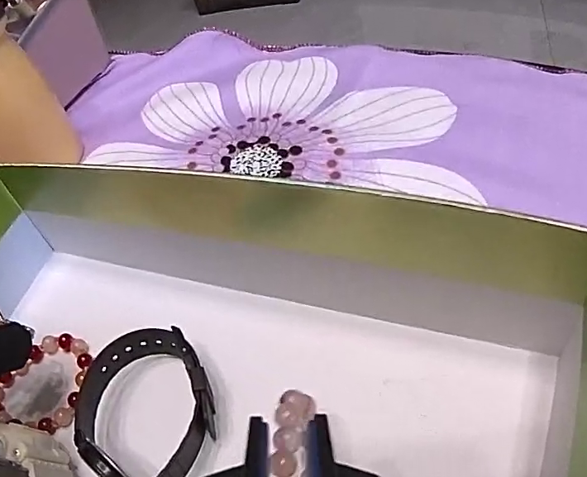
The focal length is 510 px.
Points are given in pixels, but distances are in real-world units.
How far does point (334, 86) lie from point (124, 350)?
0.745ft

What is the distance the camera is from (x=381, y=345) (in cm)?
19.9

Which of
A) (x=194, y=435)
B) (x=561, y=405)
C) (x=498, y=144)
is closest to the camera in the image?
(x=561, y=405)

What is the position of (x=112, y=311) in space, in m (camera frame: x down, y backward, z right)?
(0.034, -0.239, -0.090)

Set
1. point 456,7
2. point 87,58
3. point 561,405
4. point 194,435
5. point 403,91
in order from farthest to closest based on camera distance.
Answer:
point 456,7 → point 87,58 → point 403,91 → point 194,435 → point 561,405

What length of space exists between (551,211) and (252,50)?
10.43 inches

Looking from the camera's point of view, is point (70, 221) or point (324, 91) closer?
point (70, 221)

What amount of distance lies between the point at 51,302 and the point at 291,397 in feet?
0.483

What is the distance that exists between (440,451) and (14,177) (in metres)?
0.229

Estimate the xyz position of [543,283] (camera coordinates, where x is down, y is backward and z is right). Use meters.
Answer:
(0.013, -0.153, 0.082)

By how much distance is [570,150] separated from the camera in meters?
0.259

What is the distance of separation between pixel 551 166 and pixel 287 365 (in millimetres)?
180

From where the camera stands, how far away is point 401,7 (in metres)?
1.399

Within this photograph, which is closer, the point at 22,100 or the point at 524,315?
the point at 524,315

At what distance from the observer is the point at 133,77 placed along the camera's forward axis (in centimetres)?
40.1

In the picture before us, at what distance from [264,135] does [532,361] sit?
204mm

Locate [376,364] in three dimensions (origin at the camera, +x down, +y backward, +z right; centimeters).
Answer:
(4.9, -19.4, 3.3)

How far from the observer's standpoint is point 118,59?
0.442 meters

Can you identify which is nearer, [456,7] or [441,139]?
[441,139]

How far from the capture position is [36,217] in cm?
25.1

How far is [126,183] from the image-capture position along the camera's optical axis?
0.649 ft

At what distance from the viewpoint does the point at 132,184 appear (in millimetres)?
197

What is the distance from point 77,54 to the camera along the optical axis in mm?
401
